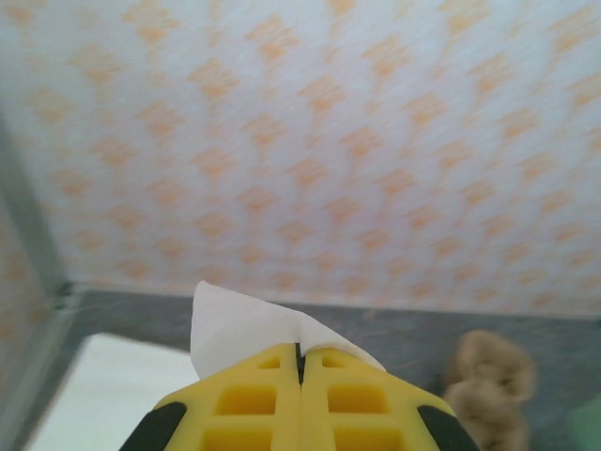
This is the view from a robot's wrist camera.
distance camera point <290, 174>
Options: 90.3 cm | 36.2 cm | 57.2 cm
57.2 cm
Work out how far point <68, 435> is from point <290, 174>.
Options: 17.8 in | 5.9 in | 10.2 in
17.8 in
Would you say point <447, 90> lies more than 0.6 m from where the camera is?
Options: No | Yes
No
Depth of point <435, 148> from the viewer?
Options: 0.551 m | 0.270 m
0.551 m
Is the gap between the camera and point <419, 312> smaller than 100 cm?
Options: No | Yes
Yes
